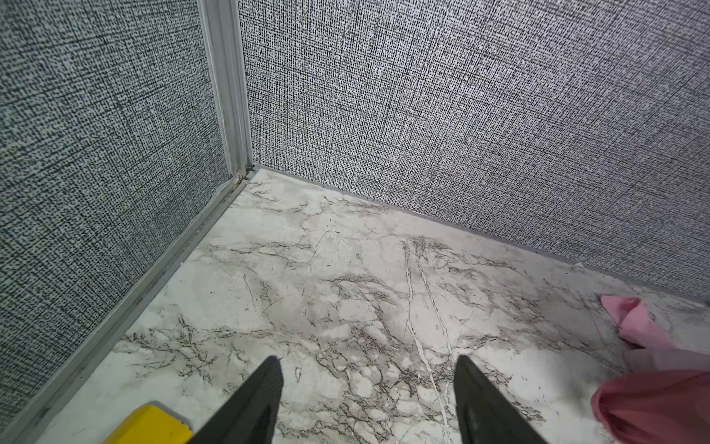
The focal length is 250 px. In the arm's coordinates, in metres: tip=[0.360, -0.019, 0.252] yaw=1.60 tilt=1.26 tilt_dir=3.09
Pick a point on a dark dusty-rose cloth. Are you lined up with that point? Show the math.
Dark dusty-rose cloth: pixel (652, 407)
Spot straight below the gripper: below the picture
Gap right in the picture ≈ 0.400 m
Gap up in the picture ≈ 0.032 m
Picture right, in the arm's axes = (cos(yaw), sin(yaw)) = (cos(1.60), sin(1.60)) = (-0.029, 1.000)
Picture up, in the arm's axes = (-sin(yaw), cos(yaw)) = (-1.000, -0.029)
Move = gap right × picture right + gap up × picture up = 0.400 × (-0.029, 1.000) + 0.032 × (-1.000, -0.029) = (-0.044, 0.399) m
Goal = tip + move = (0.360, -0.019) + (-0.044, 0.399) = (0.316, 0.380) m
Length of the move = √((-0.044)² + 0.399²) = 0.401 m
Lined up (within 0.02 m)? 0.401 ≥ 0.02, so no
